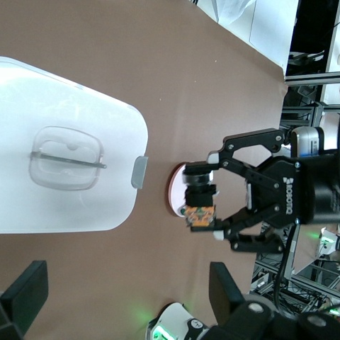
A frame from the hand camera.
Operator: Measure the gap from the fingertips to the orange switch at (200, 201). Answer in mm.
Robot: 189 mm
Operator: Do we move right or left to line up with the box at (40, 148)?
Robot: Left
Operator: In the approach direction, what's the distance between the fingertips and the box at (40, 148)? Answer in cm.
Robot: 24.2 cm
